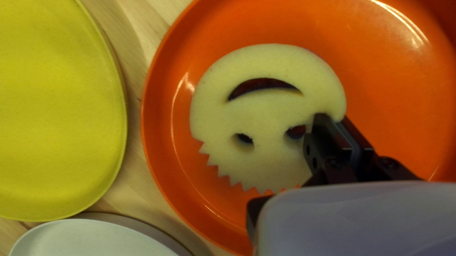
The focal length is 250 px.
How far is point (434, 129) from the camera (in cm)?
19.0
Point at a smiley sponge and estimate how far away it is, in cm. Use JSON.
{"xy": [266, 112], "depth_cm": 15.7}
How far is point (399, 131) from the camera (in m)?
0.19
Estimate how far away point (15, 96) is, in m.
0.23
